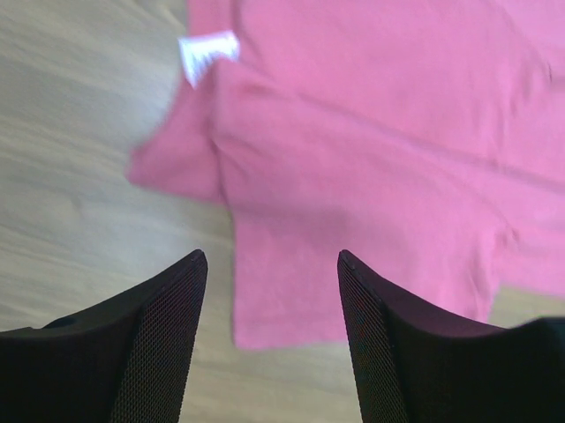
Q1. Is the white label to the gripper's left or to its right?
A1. left

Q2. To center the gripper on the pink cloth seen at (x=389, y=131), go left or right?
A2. right

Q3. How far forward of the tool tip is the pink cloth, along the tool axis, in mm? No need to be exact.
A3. 114 millimeters

